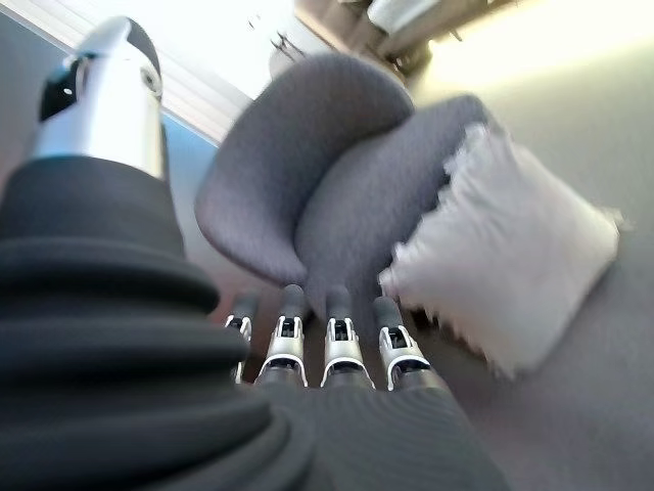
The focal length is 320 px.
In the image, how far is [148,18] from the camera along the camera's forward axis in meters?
1.78

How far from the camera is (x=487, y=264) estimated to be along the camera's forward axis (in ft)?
1.82

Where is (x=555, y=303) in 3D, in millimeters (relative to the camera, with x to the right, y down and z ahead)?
(433, 127, 563)

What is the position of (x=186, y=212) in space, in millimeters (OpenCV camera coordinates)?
(-446, -63, 1220)

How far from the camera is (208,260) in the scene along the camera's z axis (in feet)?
4.15

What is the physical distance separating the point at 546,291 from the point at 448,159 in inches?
11.76

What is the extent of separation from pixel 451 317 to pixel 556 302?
0.17 metres

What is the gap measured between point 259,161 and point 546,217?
2.781ft

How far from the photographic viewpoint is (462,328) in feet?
2.08

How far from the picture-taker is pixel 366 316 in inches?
26.15

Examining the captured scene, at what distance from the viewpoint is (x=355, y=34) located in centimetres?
210.2

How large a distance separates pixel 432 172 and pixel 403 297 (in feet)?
0.88

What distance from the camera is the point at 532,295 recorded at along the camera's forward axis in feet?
1.84

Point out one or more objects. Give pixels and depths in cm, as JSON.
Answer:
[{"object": "cushion", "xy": [506, 277], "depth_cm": 55.8}]

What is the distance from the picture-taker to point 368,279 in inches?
25.67
